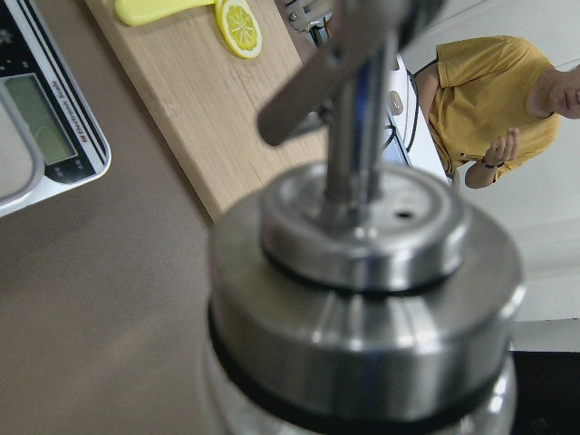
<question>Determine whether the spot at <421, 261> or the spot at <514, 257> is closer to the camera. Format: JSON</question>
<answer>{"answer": "spot at <421, 261>"}</answer>
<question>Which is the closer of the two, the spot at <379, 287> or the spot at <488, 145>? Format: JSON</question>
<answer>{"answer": "spot at <379, 287>"}</answer>
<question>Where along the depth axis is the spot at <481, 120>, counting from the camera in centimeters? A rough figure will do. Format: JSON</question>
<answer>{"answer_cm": 147}</answer>
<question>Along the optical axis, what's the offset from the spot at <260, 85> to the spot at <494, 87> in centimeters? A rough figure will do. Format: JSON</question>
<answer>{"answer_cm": 99}</answer>
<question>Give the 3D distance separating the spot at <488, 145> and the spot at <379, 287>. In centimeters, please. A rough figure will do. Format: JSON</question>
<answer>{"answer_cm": 153}</answer>
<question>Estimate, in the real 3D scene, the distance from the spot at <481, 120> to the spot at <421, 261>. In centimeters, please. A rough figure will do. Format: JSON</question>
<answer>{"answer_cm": 153}</answer>
